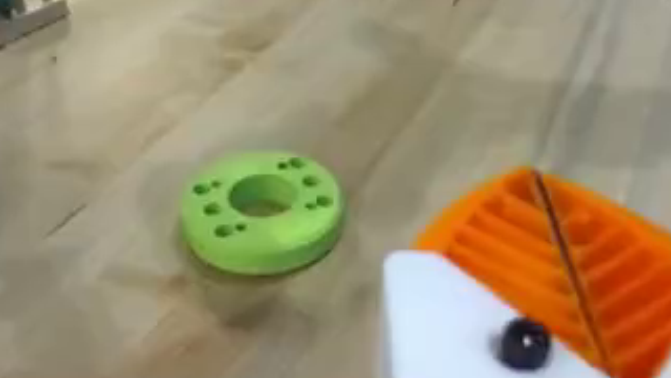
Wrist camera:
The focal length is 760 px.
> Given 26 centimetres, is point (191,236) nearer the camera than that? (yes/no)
no
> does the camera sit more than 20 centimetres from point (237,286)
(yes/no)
yes
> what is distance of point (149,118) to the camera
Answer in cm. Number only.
51.3
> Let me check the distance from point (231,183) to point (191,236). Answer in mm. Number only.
43
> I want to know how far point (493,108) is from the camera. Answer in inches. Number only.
20.7
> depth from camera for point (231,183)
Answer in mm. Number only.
426
